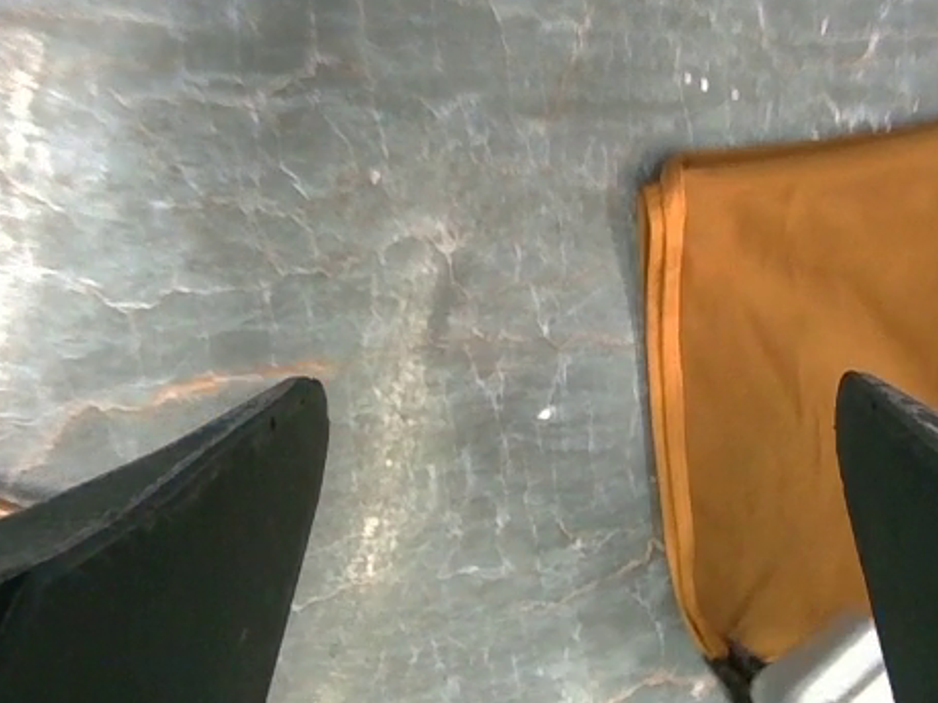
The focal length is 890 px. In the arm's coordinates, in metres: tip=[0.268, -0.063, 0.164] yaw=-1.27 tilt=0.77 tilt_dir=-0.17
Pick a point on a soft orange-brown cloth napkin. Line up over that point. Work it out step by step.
Soft orange-brown cloth napkin: pixel (889, 254)
Where the gripper would land: (389, 248)
Error right in the image ≈ 0.207 m
Error up in the image ≈ -0.018 m
Image right, in the arm's axes = (cos(yaw), sin(yaw)) = (cos(-1.27), sin(-1.27)) = (0.296, -0.955)
Image up, in the arm's axes = (-sin(yaw), cos(yaw)) = (0.955, 0.296)
Move = error right × image right + error up × image up = 0.207 × (0.296, -0.955) + (-0.018) × (0.955, 0.296) = (0.044, -0.203) m
Target = tip + move = (0.268, -0.063) + (0.044, -0.203) = (0.312, -0.266) m
Length of the move = √(0.044² + (-0.203)²) = 0.208 m
Lined up before the move (within 0.02 m)? 0.208 ≥ 0.02, so no
